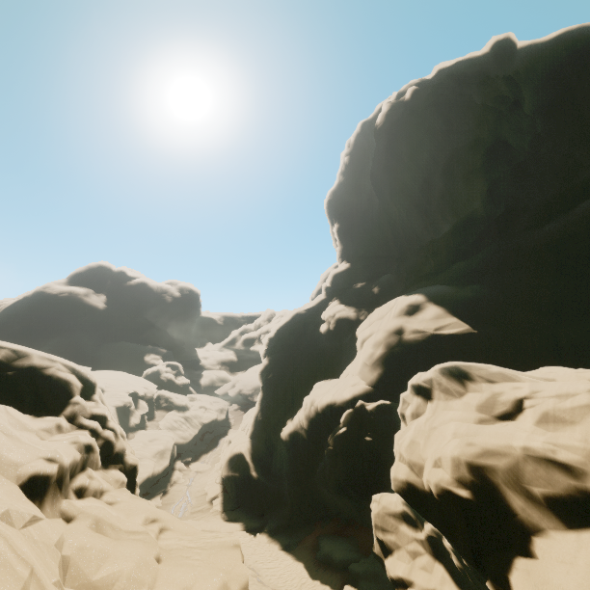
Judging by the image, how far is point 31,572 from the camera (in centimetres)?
358

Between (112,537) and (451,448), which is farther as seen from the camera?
(451,448)

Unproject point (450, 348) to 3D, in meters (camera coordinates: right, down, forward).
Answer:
(9.76, 3.37, 19.37)

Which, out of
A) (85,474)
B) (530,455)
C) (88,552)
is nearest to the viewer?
(88,552)

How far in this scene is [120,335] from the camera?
240 ft

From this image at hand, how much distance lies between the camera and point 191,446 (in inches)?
1738

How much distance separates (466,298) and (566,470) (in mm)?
16051

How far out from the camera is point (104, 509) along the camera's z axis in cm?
668

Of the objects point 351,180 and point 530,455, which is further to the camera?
point 351,180

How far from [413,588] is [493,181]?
31.3 meters

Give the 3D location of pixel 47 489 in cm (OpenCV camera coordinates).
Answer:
(-481, 378, 593)

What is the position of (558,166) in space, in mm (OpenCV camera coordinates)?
(22726, -11072, 26853)

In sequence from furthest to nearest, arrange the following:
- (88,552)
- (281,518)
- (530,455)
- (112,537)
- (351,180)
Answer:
(351,180) → (281,518) → (530,455) → (112,537) → (88,552)

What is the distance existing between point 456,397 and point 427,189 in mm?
26805

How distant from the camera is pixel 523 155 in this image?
29287 millimetres

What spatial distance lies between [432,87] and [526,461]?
116 ft

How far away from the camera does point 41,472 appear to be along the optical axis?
5.84 meters

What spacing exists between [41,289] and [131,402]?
152 ft

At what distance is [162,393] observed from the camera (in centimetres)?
5036

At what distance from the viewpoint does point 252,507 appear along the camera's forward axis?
29.0m

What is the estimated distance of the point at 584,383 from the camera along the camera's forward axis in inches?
388

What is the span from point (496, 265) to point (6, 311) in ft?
279

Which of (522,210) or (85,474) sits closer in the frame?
(85,474)
